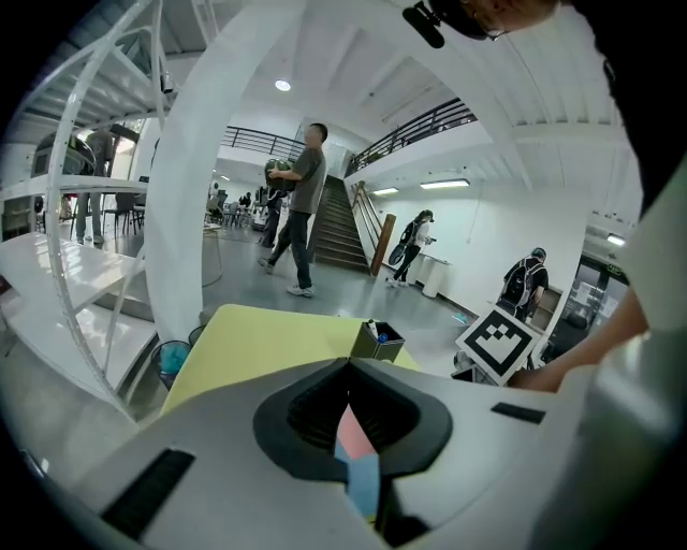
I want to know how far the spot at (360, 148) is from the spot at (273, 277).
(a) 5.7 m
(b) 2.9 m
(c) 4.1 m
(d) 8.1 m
a
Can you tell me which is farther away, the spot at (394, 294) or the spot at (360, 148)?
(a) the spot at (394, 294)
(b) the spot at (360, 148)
b
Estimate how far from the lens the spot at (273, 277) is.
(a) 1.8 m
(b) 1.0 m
a
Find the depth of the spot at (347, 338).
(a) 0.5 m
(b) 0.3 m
a
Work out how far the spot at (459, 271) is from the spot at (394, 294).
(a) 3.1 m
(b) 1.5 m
b
